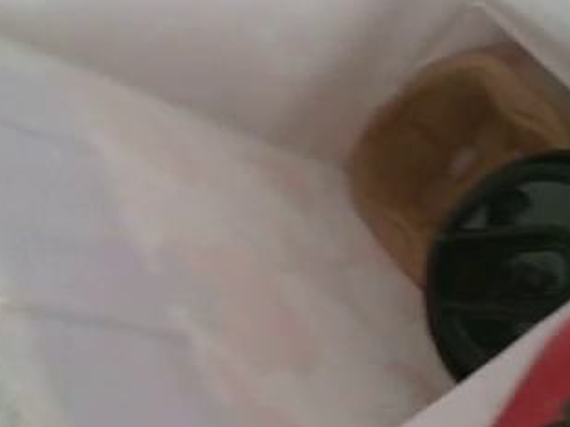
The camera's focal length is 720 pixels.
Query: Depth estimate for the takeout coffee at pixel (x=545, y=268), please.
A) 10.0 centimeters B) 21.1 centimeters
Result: B
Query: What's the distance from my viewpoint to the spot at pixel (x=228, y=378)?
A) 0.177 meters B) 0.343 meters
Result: A
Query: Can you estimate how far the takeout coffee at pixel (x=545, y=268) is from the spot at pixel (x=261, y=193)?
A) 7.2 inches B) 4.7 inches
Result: B
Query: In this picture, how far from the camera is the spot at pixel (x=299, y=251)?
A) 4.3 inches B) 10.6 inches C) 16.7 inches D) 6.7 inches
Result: B
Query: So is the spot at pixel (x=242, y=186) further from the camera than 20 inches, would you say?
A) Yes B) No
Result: B
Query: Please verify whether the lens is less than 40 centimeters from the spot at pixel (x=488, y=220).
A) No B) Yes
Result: B
